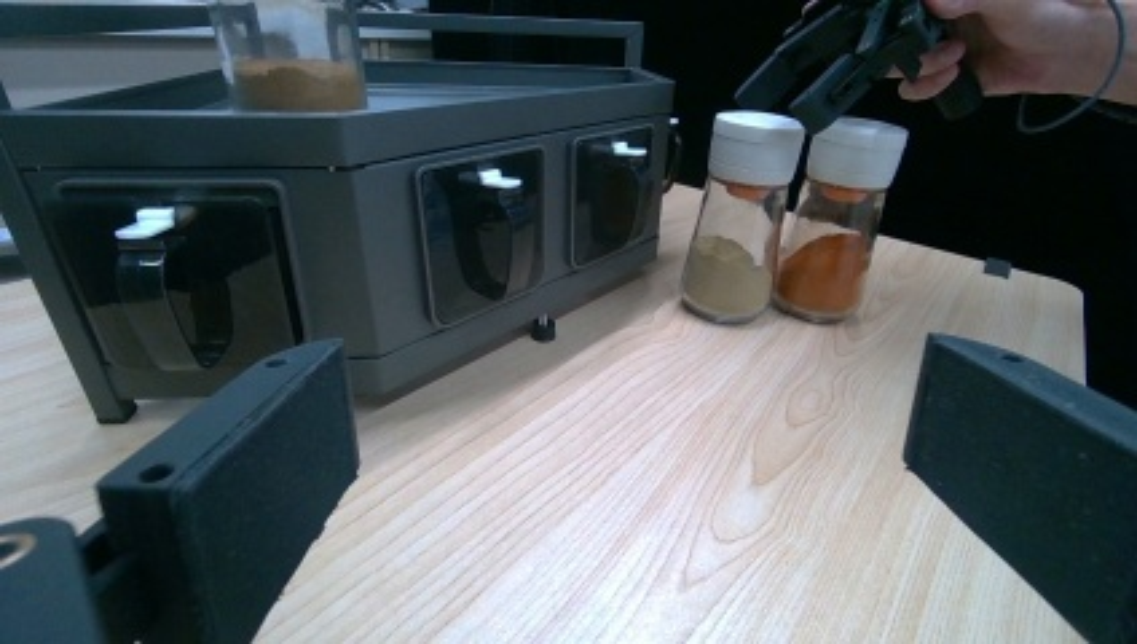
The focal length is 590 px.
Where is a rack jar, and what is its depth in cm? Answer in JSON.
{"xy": [288, 52], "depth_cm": 25.9}
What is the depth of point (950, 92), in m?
0.406
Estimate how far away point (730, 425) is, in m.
0.332
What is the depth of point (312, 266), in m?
0.278
